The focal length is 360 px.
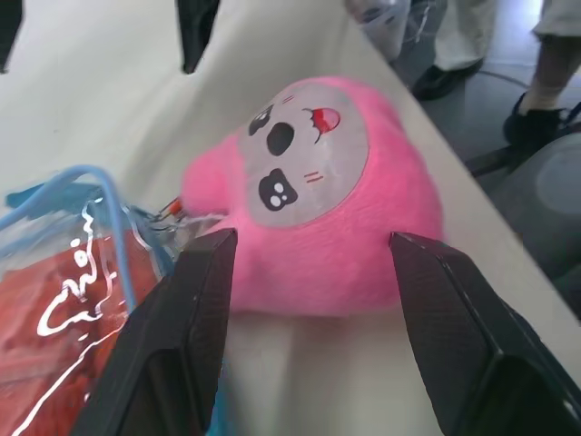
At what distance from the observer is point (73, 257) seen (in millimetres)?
141

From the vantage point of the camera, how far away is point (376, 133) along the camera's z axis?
0.110 metres

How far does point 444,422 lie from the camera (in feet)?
0.232

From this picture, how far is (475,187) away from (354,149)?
0.218ft

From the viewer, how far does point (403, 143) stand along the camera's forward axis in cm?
11.3

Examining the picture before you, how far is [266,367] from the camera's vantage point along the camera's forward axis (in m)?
0.121

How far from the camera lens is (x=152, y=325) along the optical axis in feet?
0.202

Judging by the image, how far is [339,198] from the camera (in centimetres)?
10.4

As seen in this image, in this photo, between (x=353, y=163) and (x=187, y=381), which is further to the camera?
(x=353, y=163)

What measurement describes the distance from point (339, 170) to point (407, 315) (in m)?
0.045

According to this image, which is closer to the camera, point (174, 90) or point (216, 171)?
point (216, 171)

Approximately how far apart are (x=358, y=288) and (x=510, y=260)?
59 mm

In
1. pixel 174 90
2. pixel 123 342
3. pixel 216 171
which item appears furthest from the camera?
pixel 174 90

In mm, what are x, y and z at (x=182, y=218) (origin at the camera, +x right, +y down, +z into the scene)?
(-48, 0, 158)

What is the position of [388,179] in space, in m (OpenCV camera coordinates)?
(0.029, -0.012, 0.105)

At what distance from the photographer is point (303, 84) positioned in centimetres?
13.5

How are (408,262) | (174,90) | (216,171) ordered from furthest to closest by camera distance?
(174,90)
(216,171)
(408,262)

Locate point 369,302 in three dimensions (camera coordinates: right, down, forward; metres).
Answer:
(0.024, 0.026, 0.110)

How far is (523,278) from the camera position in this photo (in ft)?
0.394

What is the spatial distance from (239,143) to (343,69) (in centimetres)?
10.7

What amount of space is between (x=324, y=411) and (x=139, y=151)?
170mm

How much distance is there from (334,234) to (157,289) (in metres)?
0.052

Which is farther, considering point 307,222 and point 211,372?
point 307,222
